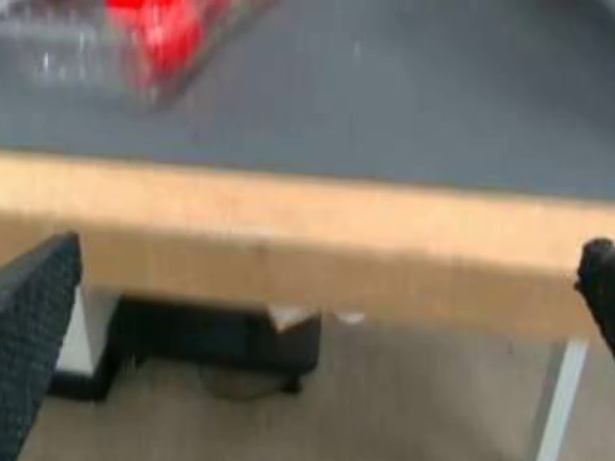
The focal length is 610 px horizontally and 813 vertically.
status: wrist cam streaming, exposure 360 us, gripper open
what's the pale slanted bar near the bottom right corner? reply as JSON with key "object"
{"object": "table leg"}
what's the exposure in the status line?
360 us
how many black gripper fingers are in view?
two
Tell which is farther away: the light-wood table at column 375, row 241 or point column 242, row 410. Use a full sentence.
Depth comparison of the light-wood table at column 375, row 241 and point column 242, row 410: the farther is point column 242, row 410.
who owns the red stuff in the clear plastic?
can't tell from the photo
